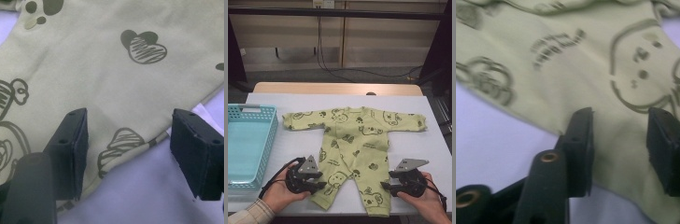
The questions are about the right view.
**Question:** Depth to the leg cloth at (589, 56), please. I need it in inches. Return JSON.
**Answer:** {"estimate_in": 5.5}

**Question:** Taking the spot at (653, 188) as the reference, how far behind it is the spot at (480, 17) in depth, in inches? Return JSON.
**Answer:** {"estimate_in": 3.3}

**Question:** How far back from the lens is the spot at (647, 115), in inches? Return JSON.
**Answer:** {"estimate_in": 4.2}

